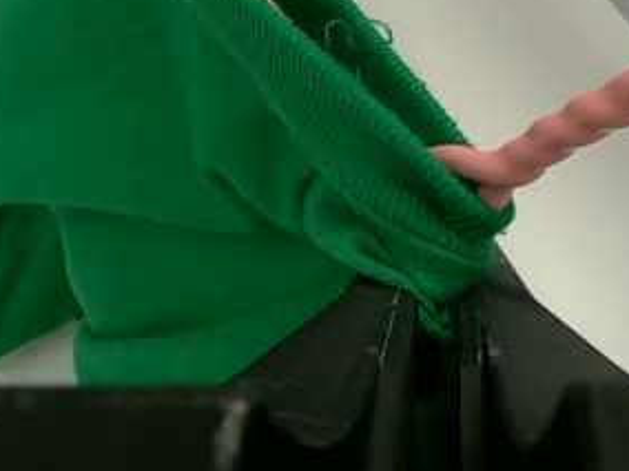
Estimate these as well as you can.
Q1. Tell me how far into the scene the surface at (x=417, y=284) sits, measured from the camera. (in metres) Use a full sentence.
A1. The camera is separated from the surface at (x=417, y=284) by 0.113 m.

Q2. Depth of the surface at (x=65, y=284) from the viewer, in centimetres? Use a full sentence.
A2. Measured from the camera, the surface at (x=65, y=284) is 45.7 cm away.

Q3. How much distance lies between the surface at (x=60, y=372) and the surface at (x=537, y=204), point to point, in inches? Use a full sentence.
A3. The surface at (x=537, y=204) lies at a distance from the surface at (x=60, y=372) of about 12.3 in.

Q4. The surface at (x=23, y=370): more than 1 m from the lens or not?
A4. No.

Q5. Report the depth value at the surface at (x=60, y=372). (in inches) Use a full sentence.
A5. In this image, the depth of the surface at (x=60, y=372) is roughly 18.1 in.

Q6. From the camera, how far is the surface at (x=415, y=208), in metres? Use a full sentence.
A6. From where the picture was taken, the surface at (x=415, y=208) is about 0.113 m away.

